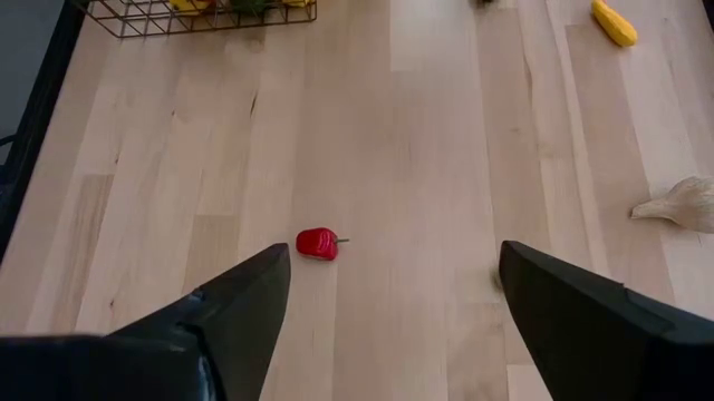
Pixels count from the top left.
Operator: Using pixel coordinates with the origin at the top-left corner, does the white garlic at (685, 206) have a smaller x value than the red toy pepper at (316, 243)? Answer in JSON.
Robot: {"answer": "no"}
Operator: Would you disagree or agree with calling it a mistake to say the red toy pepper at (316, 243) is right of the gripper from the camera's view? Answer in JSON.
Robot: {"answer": "agree"}
